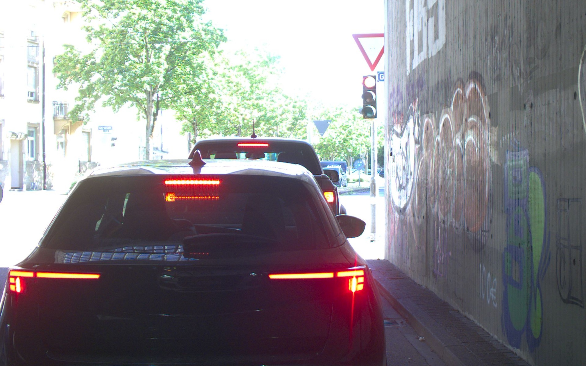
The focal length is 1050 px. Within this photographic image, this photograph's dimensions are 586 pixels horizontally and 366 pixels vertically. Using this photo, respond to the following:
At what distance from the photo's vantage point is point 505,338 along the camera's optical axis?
845cm

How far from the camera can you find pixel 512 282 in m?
8.15

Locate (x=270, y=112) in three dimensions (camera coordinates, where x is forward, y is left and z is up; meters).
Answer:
(78.81, 1.55, 5.00)

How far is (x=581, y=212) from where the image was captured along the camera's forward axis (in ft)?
20.7

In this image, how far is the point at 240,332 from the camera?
4.34 m

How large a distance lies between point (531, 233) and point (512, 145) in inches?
37.5

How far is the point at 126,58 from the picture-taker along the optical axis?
196ft

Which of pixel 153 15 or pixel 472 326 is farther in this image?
pixel 153 15

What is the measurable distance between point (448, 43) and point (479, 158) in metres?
1.98

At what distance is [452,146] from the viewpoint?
35.3 ft

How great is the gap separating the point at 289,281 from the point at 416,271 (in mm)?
8901

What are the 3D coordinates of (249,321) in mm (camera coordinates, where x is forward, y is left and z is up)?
(4338, 172, -586)

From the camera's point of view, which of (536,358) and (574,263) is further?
(536,358)

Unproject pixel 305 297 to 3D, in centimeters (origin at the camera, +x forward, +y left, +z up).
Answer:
(435, -6, -49)

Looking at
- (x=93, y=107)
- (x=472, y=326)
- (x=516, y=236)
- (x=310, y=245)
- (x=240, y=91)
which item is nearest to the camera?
(x=310, y=245)

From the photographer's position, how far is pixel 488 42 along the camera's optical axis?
9.01 m

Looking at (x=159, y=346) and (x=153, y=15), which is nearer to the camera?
(x=159, y=346)

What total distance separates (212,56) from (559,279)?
6189cm

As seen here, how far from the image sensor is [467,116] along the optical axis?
32.8 ft

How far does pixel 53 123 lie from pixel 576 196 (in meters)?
56.5

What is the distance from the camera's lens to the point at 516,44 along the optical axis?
7979 millimetres

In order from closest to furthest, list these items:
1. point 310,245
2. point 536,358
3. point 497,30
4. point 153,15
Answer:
1. point 310,245
2. point 536,358
3. point 497,30
4. point 153,15

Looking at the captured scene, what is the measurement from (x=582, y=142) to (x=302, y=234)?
7.81 ft
